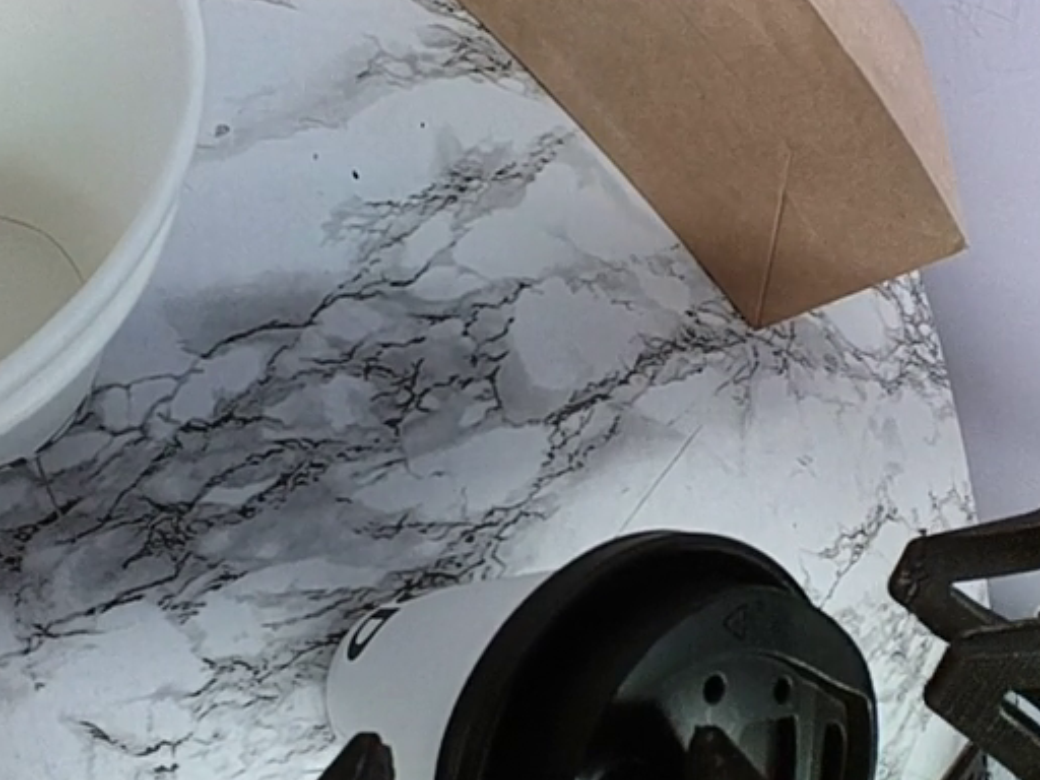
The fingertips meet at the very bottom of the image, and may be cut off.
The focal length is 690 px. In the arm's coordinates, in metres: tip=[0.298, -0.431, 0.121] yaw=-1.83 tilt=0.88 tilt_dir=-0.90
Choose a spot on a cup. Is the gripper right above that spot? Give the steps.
Cup: pixel (37, 66)
Spot straight below the gripper: (537, 762)
Error right in the picture ≈ -0.089 m
Error up in the picture ≈ 0.112 m
Picture right, in the arm's axes = (cos(yaw), sin(yaw)) = (cos(-1.83), sin(-1.83)) = (-0.256, -0.967)
Picture up, in the arm's axes = (-sin(yaw), cos(yaw)) = (0.967, -0.256)
Move = error right * picture right + error up * picture up = -0.089 * (-0.256, -0.967) + 0.112 * (0.967, -0.256) = (0.131, 0.057) m
New position = tip + move = (0.298, -0.431) + (0.131, 0.057) = (0.429, -0.374) m
Length of the move = sqrt(0.131^2 + 0.057^2) = 0.143 m
Lined up (within 0.02 m)? 0.143 >= 0.02, so no
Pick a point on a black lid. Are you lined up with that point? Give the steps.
Black lid: pixel (665, 636)
Spot straight below the gripper: (537, 762)
Error right in the picture ≈ 0.014 m
Error up in the picture ≈ 0.019 m
Picture right, in the arm's axes = (cos(yaw), sin(yaw)) = (cos(-1.83), sin(-1.83)) = (-0.256, -0.967)
Picture up, in the arm's axes = (-sin(yaw), cos(yaw)) = (0.967, -0.256)
Move = error right * picture right + error up * picture up = 0.014 * (-0.256, -0.967) + 0.019 * (0.967, -0.256) = (0.015, -0.018) m
New position = tip + move = (0.298, -0.431) + (0.015, -0.018) = (0.313, -0.449) m
Length of the move = sqrt(0.015^2 + (-0.018)^2) = 0.023 m
Lined up (within 0.02 m)? 0.023 >= 0.02, so no
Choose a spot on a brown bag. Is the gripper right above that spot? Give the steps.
Brown bag: pixel (728, 45)
Spot straight below the gripper: (537, 762)
Error right in the picture ≈ 0.117 m
Error up in the picture ≈ 0.218 m
Picture right, in the arm's axes = (cos(yaw), sin(yaw)) = (cos(-1.83), sin(-1.83)) = (-0.256, -0.967)
Picture up, in the arm's axes = (-sin(yaw), cos(yaw)) = (0.967, -0.256)
Move = error right * picture right + error up * picture up = 0.117 * (-0.256, -0.967) + 0.218 * (0.967, -0.256) = (0.181, -0.169) m
New position = tip + move = (0.298, -0.431) + (0.181, -0.169) = (0.479, -0.600) m
Length of the move = sqrt(0.181^2 + (-0.169)^2) = 0.248 m
Lined up (within 0.02 m)? 0.248 >= 0.02, so no
